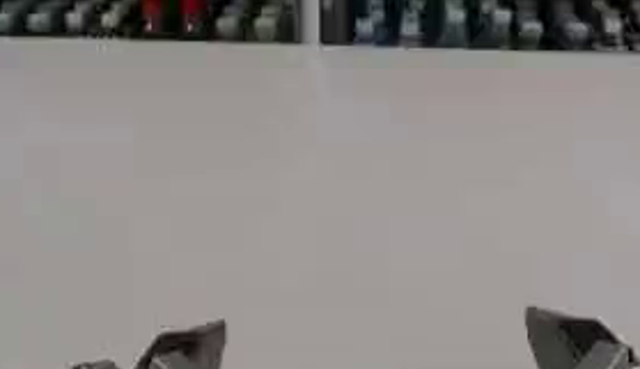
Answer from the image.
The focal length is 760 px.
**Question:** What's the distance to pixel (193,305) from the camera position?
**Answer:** 36.2cm

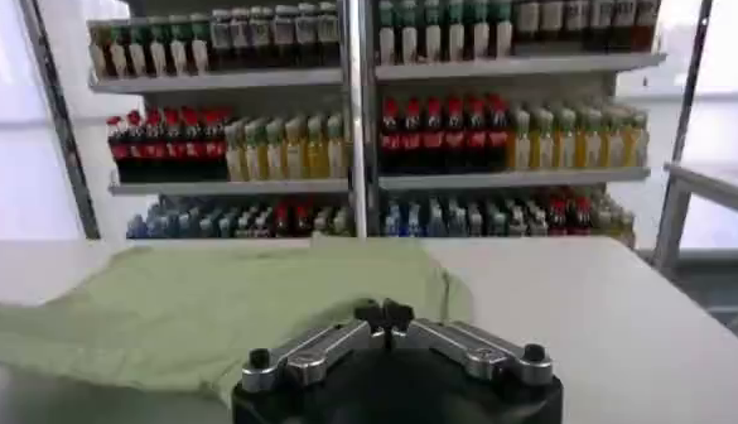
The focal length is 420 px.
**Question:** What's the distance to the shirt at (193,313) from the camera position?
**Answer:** 53.7cm

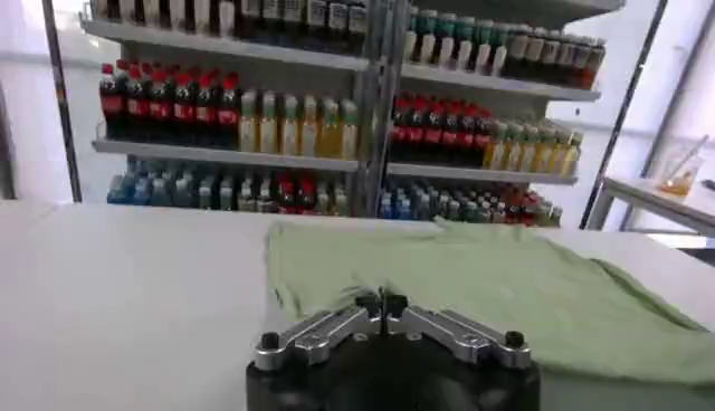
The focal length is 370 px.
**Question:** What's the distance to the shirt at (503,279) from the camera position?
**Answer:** 55.8cm

